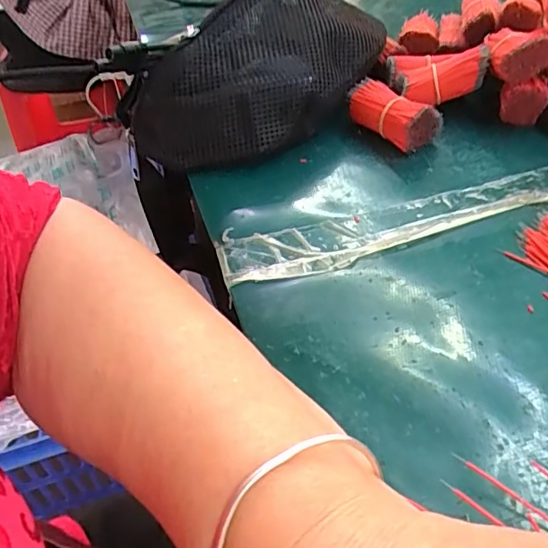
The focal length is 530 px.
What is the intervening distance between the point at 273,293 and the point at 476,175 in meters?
0.181

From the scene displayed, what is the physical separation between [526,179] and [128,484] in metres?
0.321

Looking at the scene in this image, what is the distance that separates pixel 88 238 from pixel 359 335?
14.5cm

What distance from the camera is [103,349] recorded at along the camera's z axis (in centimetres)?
21.7

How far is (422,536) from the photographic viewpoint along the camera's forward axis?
0.160 meters

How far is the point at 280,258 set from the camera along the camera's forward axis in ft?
1.087

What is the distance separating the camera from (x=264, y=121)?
39.8 centimetres

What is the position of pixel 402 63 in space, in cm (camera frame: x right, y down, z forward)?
(11.1, -18.2, 45.4)

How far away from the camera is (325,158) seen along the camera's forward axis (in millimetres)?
411

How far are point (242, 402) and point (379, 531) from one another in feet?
0.211

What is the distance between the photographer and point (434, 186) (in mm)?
373

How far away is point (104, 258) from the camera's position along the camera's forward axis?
0.244 metres

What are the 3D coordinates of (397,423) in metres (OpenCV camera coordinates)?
(0.057, 0.069, 0.247)

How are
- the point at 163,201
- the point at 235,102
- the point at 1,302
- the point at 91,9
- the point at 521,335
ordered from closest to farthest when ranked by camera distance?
1. the point at 1,302
2. the point at 521,335
3. the point at 235,102
4. the point at 163,201
5. the point at 91,9

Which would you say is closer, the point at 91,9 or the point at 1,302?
the point at 1,302

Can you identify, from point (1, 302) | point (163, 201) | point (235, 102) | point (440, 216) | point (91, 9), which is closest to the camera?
point (1, 302)

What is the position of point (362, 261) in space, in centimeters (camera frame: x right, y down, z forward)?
(5.4, -0.8, 32.2)

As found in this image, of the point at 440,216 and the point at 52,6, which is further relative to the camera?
the point at 52,6

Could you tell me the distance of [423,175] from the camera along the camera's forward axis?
1.264 ft

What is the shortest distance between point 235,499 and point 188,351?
65 millimetres

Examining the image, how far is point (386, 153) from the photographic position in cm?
40.8

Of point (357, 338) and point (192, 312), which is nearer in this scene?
point (192, 312)

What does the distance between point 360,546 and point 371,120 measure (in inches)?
12.73
